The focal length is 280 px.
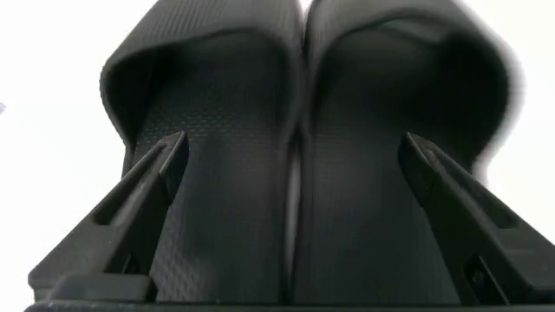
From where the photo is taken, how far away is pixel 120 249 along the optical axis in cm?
7.3

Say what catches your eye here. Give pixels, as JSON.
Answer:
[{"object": "black slippers", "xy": [307, 173]}]

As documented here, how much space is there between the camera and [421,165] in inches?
4.22

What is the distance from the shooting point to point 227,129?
5.53 inches

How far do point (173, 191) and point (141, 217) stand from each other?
2.4cm

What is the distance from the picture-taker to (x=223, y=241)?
0.127m

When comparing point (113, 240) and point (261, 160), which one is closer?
point (113, 240)

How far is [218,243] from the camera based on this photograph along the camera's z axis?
4.98 inches

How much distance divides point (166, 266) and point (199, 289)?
1.8 cm

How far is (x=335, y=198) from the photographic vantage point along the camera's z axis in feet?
0.430

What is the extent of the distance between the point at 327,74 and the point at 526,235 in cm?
10.5

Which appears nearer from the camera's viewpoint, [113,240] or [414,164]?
[113,240]

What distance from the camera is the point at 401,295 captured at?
11.4cm

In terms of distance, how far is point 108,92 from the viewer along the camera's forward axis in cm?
13.3

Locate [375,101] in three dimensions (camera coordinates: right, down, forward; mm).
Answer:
(52, -28, 149)

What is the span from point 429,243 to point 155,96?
0.153 metres

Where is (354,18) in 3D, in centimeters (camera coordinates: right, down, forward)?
(3.5, -6.2, 12.8)
